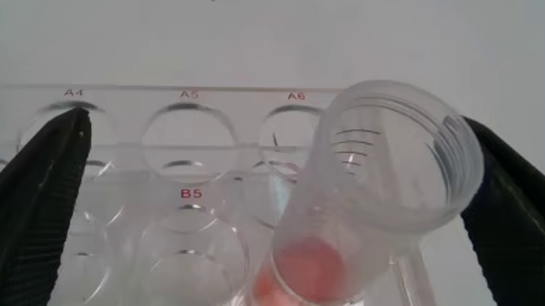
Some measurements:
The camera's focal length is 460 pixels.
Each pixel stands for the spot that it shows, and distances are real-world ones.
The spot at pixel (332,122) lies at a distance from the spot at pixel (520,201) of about 0.039 meters.
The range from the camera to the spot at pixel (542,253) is 0.087 meters.
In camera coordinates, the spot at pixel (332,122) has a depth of 0.091 meters.
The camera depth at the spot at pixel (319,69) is 0.263 meters.
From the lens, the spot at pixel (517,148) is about 0.260 meters away.
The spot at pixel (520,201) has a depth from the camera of 0.094 meters.
